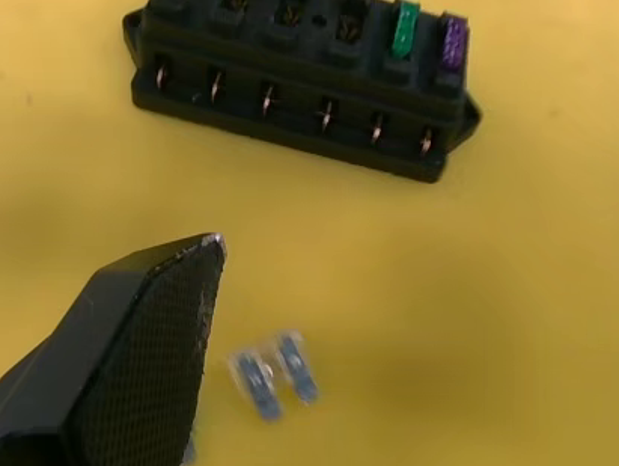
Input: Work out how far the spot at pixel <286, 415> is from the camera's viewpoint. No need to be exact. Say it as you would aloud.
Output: thirteen centimetres
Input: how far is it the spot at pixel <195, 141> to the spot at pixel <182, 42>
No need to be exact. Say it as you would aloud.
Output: three centimetres
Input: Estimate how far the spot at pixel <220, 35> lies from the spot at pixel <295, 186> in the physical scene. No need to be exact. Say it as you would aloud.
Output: four centimetres
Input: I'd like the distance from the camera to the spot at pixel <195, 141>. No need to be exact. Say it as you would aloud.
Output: sixteen centimetres
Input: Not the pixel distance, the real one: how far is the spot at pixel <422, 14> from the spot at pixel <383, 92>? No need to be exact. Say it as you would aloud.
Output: three centimetres
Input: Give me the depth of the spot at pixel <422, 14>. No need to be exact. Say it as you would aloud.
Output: sixteen centimetres
